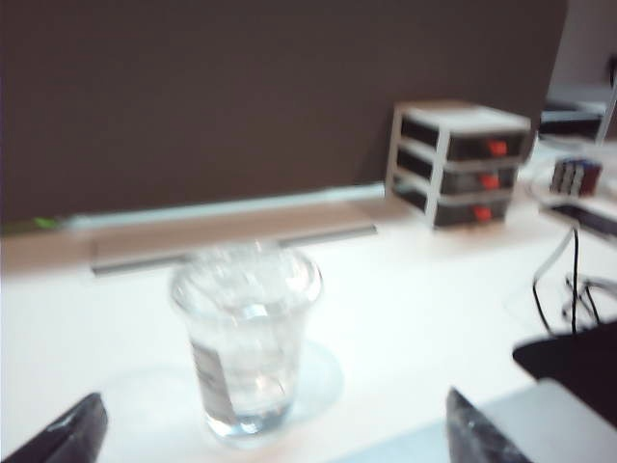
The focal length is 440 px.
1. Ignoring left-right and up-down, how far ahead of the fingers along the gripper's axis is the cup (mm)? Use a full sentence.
Along where the gripper points, the separation between its tips and the cup is 124 mm.
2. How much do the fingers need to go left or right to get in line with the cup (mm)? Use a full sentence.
Relative to the jaws, the side-to-side position of the cup is 33 mm to the left.
